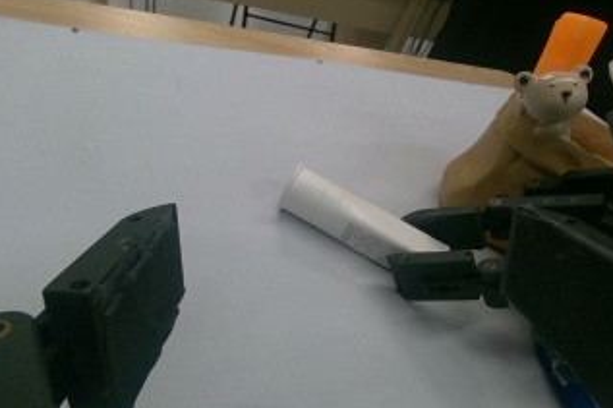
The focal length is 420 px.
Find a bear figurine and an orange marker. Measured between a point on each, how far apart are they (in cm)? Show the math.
Bear figurine: at (554, 91), depth ≈ 20.1 cm
Orange marker: at (577, 33), depth ≈ 22.2 cm
Difference in the image plane ≈ 4.5 cm
Depth difference = 22.2 - 20.1 = 2.1 cm
Straight-line distance = sqrt(difference in the image plane^2 + depth difference^2) = sqrt(4.5^2 + 2.1^2) = 5.0 cm
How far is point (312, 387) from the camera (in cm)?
16.0
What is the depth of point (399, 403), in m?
0.167
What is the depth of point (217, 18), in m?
2.193
